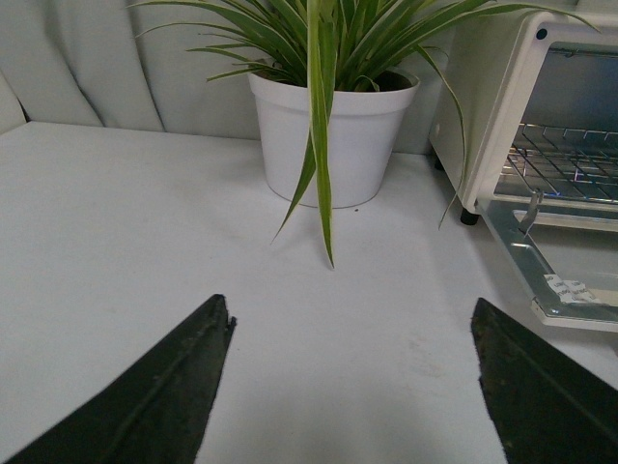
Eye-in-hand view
### In image terms, is the oven at (533, 76) left of the end effector? (yes/no)
No

### Does the robot need to move its hand up or down, as its camera sees things, to point at the potted plant at (326, 47)?
Up

### What's the z-distance of the oven at (533, 76) from the camera? Roughly is fine.
0.31 m

### Robot, how far forward along the gripper's axis is the potted plant at (326, 47) from your fingertips? Roughly is fine.
0.26 m

### wrist cam: the oven at (533, 76) above or below the jaws' center line, how far
Roughly is fine.
0.03 m up

